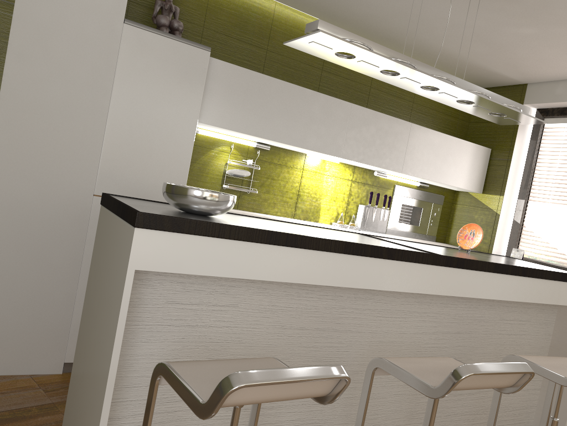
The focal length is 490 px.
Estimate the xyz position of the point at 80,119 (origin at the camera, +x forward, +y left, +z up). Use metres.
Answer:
(2.74, 1.14, 0.52)

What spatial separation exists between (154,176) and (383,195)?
230cm

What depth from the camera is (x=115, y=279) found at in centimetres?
176

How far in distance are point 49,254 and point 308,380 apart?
205 centimetres

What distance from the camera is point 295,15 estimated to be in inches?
151

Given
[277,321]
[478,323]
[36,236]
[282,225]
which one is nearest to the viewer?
[277,321]

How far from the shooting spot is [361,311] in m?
2.44

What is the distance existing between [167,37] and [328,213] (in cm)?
200

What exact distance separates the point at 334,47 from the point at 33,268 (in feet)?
6.55

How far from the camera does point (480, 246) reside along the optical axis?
4.64 meters

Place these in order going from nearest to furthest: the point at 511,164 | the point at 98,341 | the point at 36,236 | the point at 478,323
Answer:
the point at 98,341
the point at 36,236
the point at 478,323
the point at 511,164

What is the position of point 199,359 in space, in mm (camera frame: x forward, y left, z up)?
(2037, 350, -605)

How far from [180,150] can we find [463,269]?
1.78 m

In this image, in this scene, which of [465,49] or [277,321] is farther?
[465,49]

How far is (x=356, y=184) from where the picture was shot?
14.3ft

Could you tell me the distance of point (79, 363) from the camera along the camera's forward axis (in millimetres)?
2102

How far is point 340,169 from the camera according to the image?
4.24 m

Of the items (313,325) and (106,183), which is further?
(106,183)

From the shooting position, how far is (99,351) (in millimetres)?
1807

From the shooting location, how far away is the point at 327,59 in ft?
8.14

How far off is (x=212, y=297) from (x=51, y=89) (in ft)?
5.02

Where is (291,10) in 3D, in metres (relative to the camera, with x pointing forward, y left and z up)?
(3.81, -0.06, 1.57)
